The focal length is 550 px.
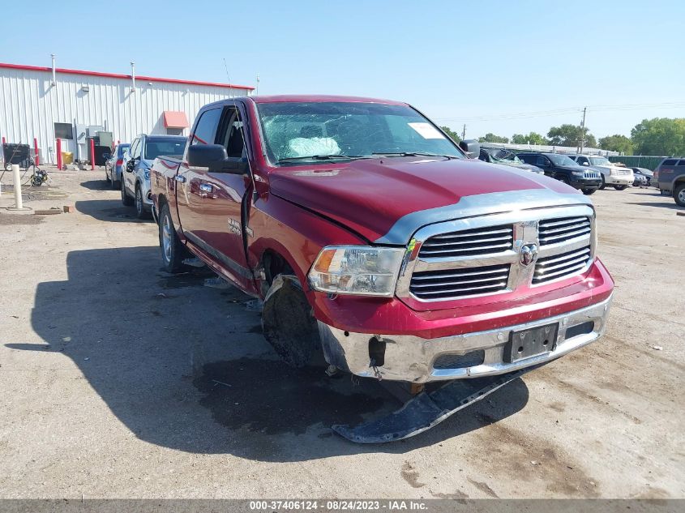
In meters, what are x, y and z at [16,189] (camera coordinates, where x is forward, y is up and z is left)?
(12.38, 1.51, 7.33)

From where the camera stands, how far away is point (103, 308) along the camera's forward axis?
5.59 meters

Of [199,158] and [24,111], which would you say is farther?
[24,111]

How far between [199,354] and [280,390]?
97 centimetres

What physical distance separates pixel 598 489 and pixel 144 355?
130 inches

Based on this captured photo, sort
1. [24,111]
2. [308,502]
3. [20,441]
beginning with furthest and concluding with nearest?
1. [24,111]
2. [20,441]
3. [308,502]

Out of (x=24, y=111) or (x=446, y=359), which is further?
(x=24, y=111)

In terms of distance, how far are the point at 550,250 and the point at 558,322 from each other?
1.35 ft

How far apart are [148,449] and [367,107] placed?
10.4 ft

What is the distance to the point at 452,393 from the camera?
10.5 feet

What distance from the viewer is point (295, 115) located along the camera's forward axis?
14.2 feet

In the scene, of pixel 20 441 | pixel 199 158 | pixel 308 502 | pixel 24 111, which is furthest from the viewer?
pixel 24 111

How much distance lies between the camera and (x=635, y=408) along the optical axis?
3.61 metres

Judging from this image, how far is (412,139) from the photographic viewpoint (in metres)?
4.55

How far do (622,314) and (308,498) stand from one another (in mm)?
4231

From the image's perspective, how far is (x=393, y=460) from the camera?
297 centimetres

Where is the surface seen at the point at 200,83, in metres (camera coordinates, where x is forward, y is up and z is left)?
(34.28, 10.75, 8.83)

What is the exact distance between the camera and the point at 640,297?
620 cm

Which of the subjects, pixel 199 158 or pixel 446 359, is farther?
pixel 199 158

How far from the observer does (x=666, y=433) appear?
3299mm

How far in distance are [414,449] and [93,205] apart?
13.5 metres

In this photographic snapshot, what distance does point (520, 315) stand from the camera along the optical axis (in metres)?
2.92

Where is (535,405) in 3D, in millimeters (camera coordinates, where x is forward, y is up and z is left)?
(3631, -984, -1273)
